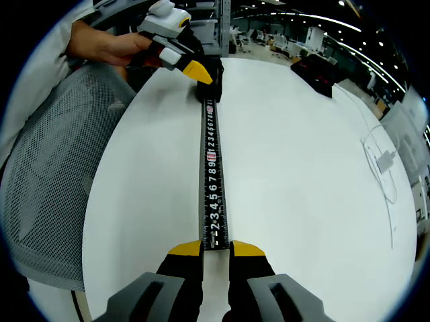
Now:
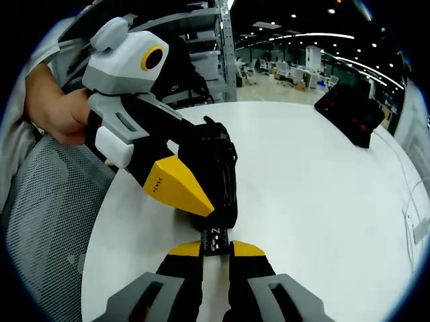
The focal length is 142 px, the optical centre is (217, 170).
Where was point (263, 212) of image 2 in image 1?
[238, 101]
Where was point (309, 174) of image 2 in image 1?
[270, 93]
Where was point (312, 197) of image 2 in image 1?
[270, 101]
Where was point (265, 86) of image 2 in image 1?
[259, 55]
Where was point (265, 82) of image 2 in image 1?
[260, 52]
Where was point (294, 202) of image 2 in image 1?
[257, 100]
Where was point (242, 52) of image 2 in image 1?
[240, 22]
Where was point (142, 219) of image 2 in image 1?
[163, 106]
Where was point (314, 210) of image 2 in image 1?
[270, 105]
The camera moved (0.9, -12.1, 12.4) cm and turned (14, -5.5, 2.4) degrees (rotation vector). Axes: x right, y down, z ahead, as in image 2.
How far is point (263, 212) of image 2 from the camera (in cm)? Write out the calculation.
Match in image 1: (238, 101)
Lens distortion: too large to triangulate
Estimated depth: about 14.8 cm
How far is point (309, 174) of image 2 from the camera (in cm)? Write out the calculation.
Match in image 1: (270, 93)
Lens distortion: too large to triangulate
Estimated depth: about 17.8 cm
